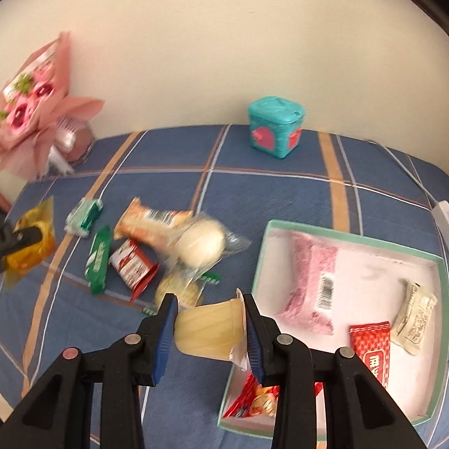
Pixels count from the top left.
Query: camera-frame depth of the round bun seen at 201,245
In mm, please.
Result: Somewhere near 222 mm.
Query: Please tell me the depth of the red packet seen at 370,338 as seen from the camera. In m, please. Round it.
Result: It's 0.16 m away.
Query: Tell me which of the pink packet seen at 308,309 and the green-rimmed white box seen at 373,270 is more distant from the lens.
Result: the green-rimmed white box
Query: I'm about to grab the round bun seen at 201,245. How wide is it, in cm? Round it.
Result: The round bun seen at 201,245: about 6 cm.
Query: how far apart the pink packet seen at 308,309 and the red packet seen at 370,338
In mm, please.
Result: That's roughly 95 mm.
